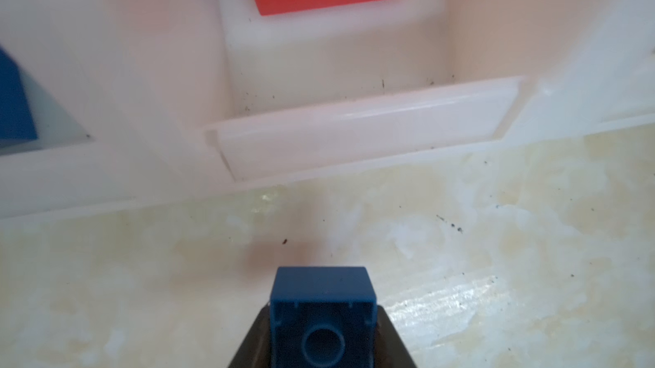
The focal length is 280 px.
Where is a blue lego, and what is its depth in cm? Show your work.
Pixel: (322, 301)
Edge pixels: (271, 334), (374, 334)
Apparent span = 374 - 271 = 103 px
Physical span ≈ 3.0 cm
Distance from the camera = focal length × physical span / apparent span = 280 × 3.0 / 103 = 8.2 cm
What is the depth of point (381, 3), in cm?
11.7
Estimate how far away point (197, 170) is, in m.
0.087
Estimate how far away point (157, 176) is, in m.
0.086
